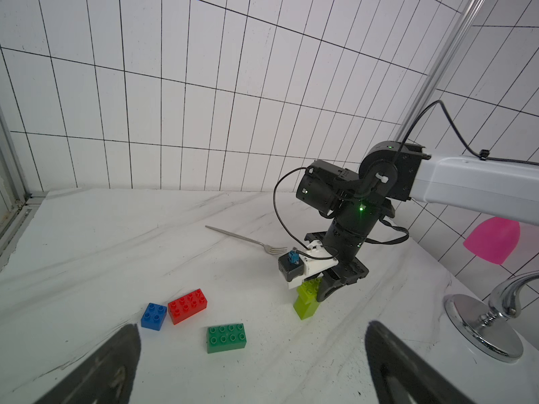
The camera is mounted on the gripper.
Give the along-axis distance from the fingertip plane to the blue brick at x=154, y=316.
Close to 186 mm.
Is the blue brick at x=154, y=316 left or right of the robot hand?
Should be left.
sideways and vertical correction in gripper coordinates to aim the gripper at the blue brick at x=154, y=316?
Shift 149 mm to the left and 230 mm down.
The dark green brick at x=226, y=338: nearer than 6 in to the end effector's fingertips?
no
